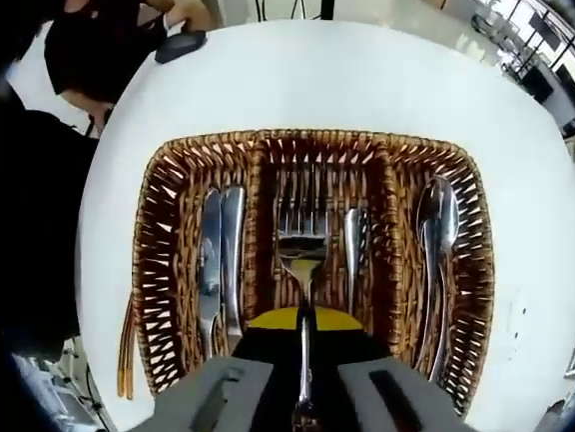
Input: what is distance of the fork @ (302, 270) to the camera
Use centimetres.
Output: 12.7 centimetres, roughly.
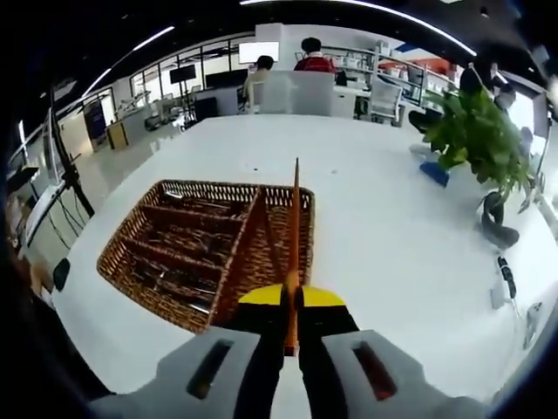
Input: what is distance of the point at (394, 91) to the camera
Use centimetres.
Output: 198.6 centimetres, roughly.
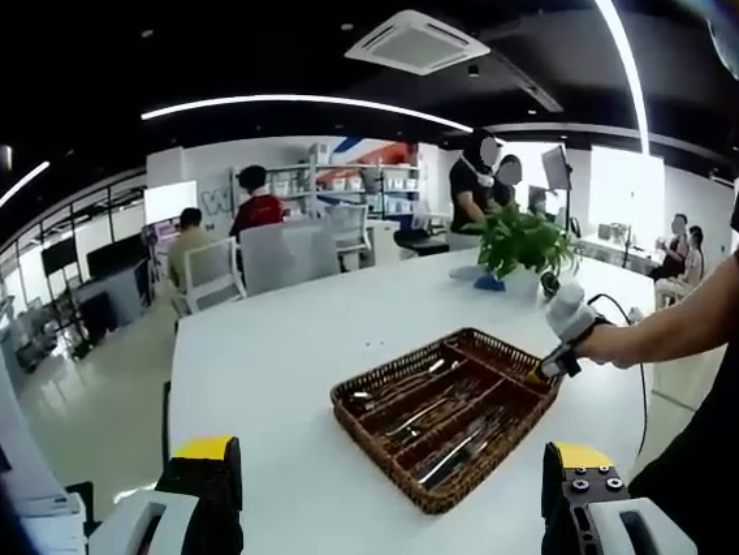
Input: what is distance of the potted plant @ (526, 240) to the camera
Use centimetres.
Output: 76.4 centimetres, roughly.
